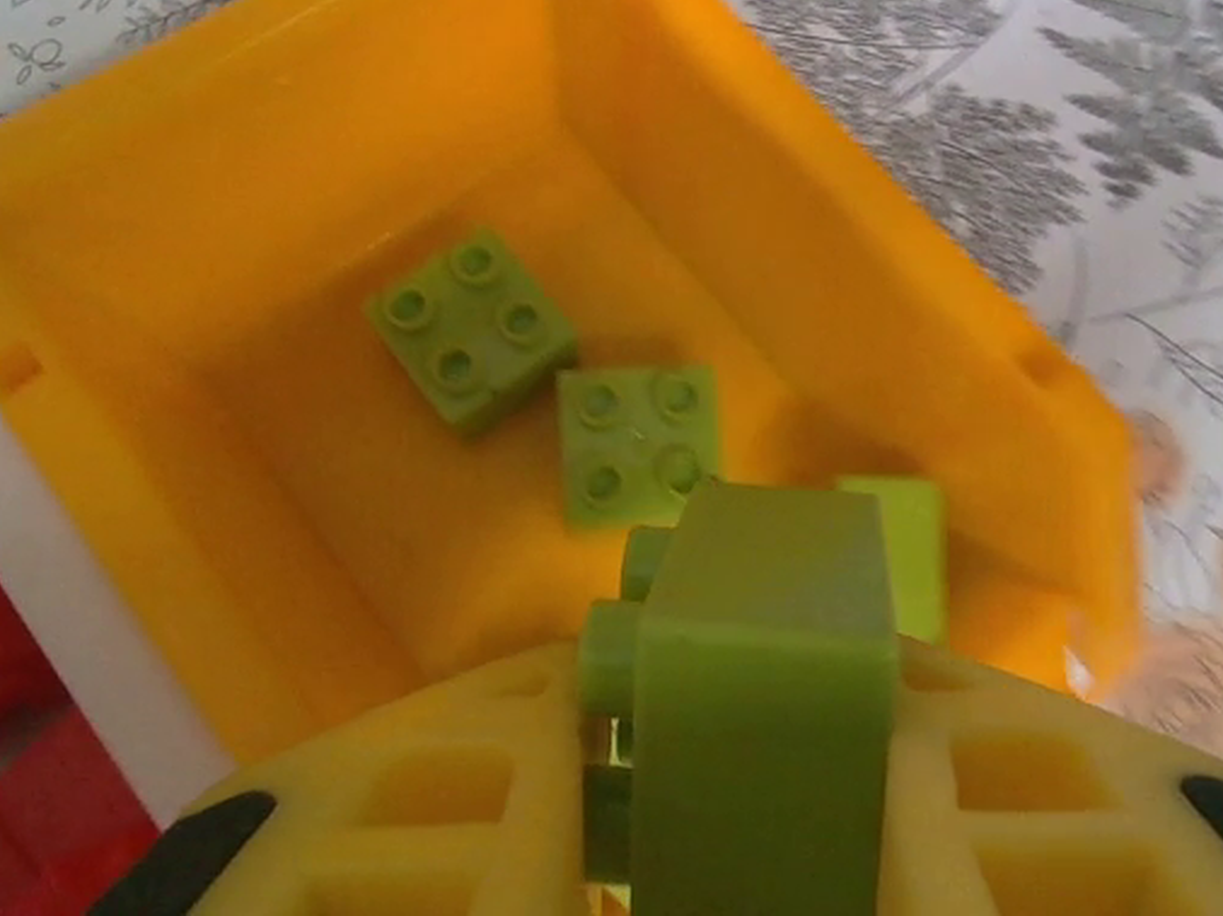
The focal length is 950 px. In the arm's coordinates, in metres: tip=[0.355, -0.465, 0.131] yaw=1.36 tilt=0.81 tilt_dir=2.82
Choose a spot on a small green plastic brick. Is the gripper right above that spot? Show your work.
Small green plastic brick: pixel (760, 702)
Where the gripper would land: (724, 682)
Error right in the image: about -0.001 m
Error up in the image: about -0.001 m
Image right, in the arm's axes = (cos(yaw), sin(yaw)) = (cos(1.36), sin(1.36)) = (0.209, 0.978)
Image up, in the arm's axes = (-sin(yaw), cos(yaw)) = (-0.978, 0.209)
Move = error right * image right + error up * image up = -0.001 * (0.209, 0.978) + (-0.001) * (-0.978, 0.209) = (0.001, -0.001) m
Goal = tip + move = (0.355, -0.465) + (0.001, -0.001) = (0.356, -0.466) m
Length of the move = sqrt(0.001^2 + (-0.001)^2) = 0.001 m
Lined up (within 0.02 m)? 0.001 < 0.02, so yes
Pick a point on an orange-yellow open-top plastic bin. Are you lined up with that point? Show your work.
Orange-yellow open-top plastic bin: pixel (723, 165)
Where the gripper would land: (724, 682)
Error right in the image: about 0.007 m
Error up in the image: about 0.087 m
Image right, in the arm's axes = (cos(yaw), sin(yaw)) = (cos(1.36), sin(1.36)) = (0.209, 0.978)
Image up, in the arm's axes = (-sin(yaw), cos(yaw)) = (-0.978, 0.209)
Move = error right * image right + error up * image up = 0.007 * (0.209, 0.978) + 0.087 * (-0.978, 0.209) = (-0.084, 0.025) m
Goal = tip + move = (0.355, -0.465) + (-0.084, 0.025) = (0.271, -0.440) m
Length of the move = sqrt((-0.084)^2 + 0.025^2) = 0.088 m
Lined up (within 0.02 m)? 0.088 >= 0.02, so no
